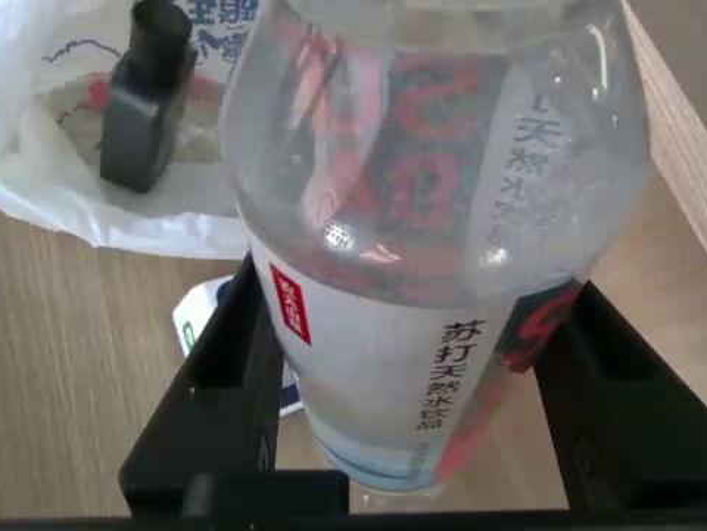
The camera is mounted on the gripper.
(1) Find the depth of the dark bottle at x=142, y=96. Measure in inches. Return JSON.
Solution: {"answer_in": 10.9}
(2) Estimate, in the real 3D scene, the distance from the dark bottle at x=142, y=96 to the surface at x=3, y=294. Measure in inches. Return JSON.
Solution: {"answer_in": 6.0}
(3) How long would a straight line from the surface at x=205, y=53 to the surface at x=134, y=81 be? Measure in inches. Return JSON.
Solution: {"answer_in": 5.6}
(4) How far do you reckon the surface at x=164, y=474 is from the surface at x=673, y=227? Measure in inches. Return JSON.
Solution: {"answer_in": 16.1}
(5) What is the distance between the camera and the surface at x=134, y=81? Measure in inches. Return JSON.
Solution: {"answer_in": 10.8}
